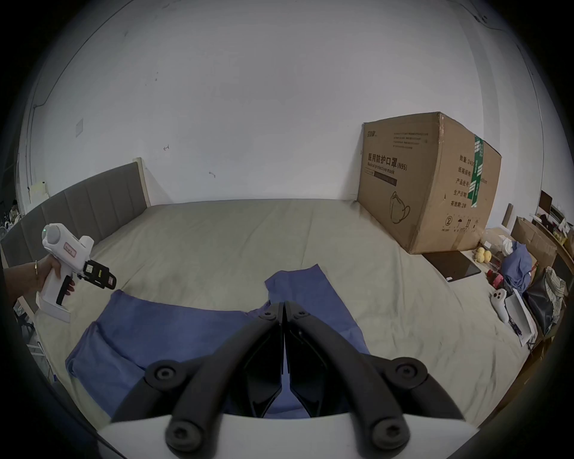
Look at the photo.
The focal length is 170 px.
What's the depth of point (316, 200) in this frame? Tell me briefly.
Looking through the camera, point (316, 200) is about 97.6 cm away.
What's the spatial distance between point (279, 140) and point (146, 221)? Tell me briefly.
Going straight from point (279, 140) to point (146, 221) covers 90.3 cm.
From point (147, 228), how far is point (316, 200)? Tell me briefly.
Measured point to point, point (147, 228) and point (316, 200) are 94.4 cm apart.
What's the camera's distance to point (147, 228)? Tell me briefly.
The depth of point (147, 228) is 67.2 cm.
